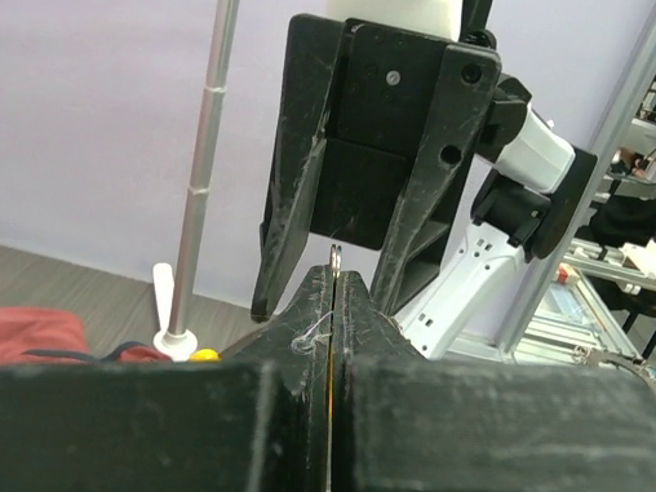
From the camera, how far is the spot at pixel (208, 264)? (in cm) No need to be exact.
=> about 85 centimeters
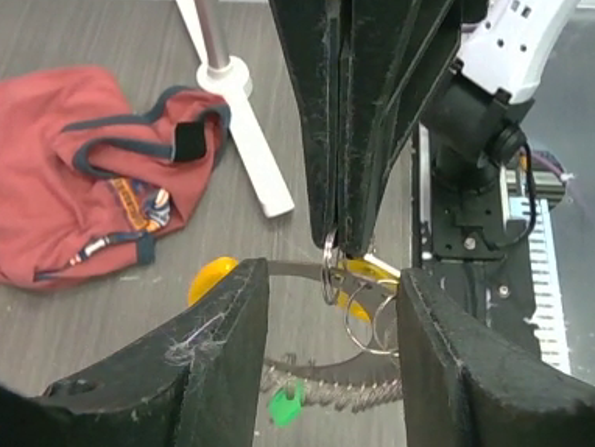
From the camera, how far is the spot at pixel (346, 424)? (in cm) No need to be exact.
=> about 51 centimeters
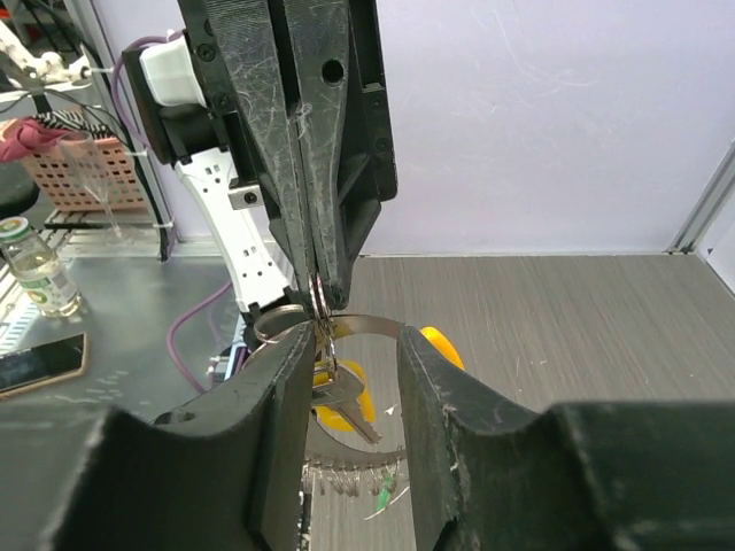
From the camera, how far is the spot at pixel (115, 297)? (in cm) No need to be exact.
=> about 77 centimeters
